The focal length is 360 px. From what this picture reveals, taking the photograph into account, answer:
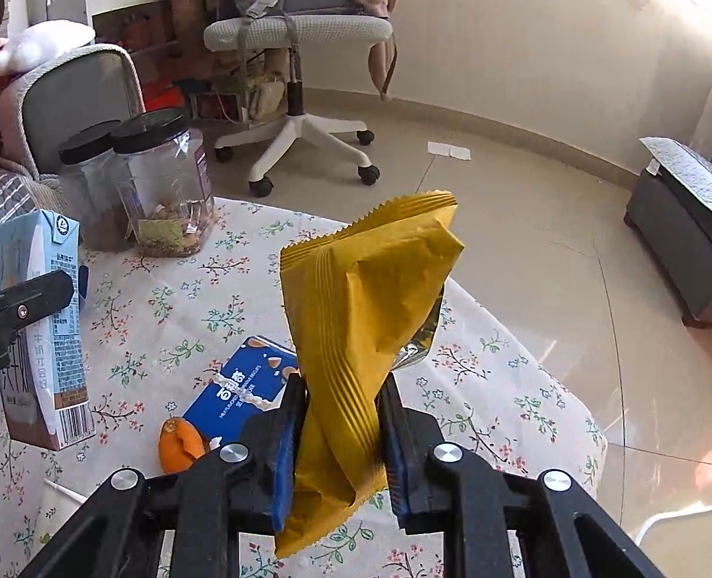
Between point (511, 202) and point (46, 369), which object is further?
point (511, 202)

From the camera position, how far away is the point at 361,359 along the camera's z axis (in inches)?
3.58

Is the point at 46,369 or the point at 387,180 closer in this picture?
the point at 46,369

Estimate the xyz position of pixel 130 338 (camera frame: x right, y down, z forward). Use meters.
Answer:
(-0.225, 0.049, 0.311)

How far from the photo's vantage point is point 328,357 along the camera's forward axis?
0.09 metres

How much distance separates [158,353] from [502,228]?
3.018 ft

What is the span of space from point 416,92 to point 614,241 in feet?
3.55

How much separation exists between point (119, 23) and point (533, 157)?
1815mm

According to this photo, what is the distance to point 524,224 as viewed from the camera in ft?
3.25

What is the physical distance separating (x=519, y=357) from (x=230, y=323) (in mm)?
289

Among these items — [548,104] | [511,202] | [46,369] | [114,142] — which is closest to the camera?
[46,369]

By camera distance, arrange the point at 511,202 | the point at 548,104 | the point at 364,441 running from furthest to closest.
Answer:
the point at 548,104 → the point at 511,202 → the point at 364,441

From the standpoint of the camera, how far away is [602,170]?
1.34m

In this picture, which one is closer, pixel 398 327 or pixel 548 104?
pixel 398 327

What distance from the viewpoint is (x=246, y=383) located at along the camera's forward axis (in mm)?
268

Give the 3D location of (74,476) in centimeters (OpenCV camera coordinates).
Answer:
(-23.3, 15.6, 20.3)

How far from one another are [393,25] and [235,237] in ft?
4.79

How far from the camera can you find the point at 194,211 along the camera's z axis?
1.298ft

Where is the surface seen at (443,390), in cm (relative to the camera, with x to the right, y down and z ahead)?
(7.5, 8.6, 29.5)

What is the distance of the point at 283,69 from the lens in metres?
1.27

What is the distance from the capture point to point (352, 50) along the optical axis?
57.12 inches

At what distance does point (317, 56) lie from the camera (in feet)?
4.97

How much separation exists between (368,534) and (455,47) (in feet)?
5.55
